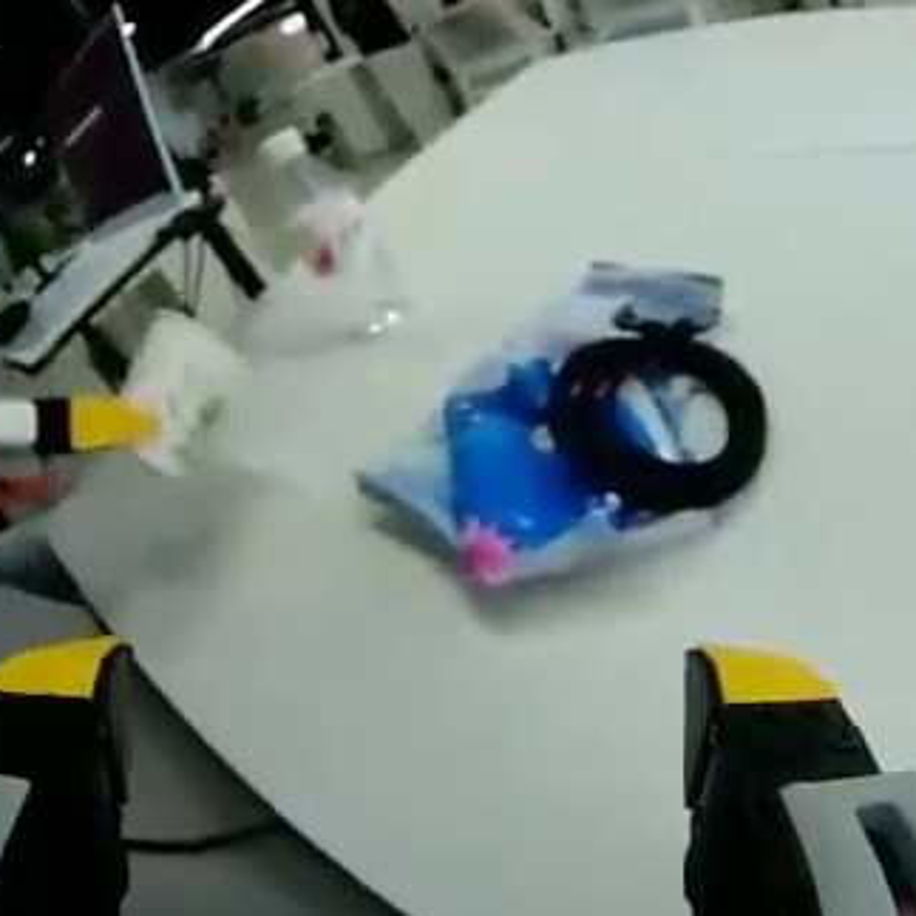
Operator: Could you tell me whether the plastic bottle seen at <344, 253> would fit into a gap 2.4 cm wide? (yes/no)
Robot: No.
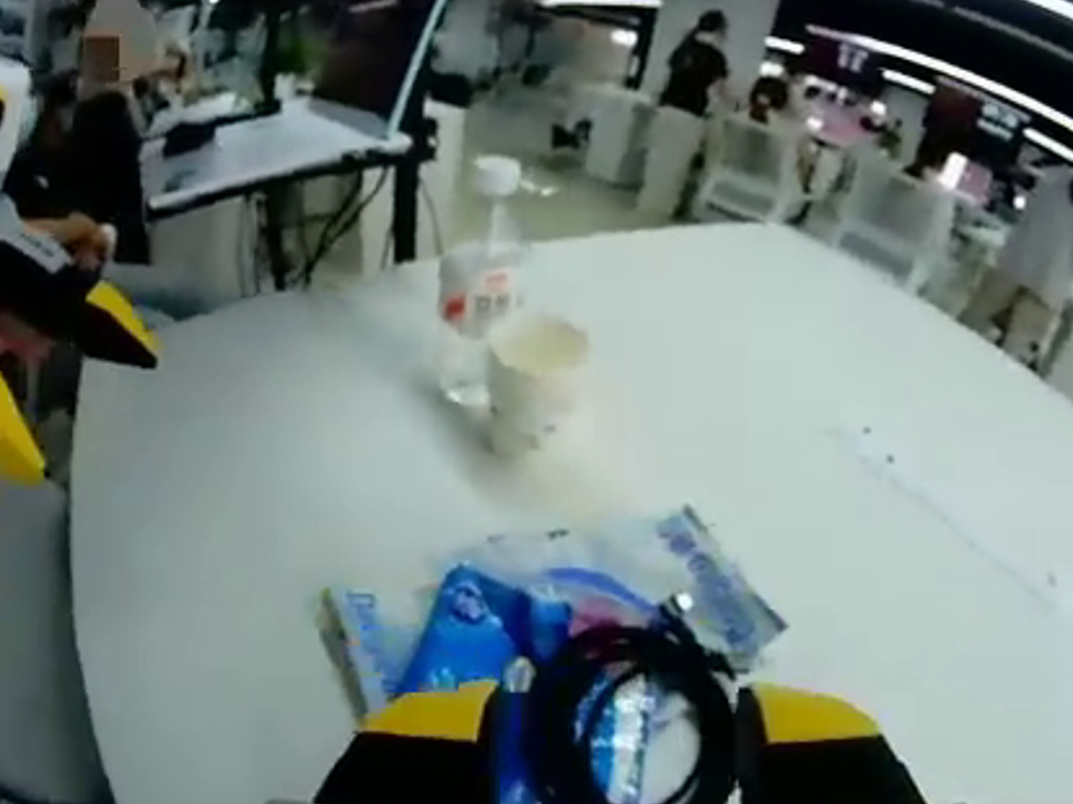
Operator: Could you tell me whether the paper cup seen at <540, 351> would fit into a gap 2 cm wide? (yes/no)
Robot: No.
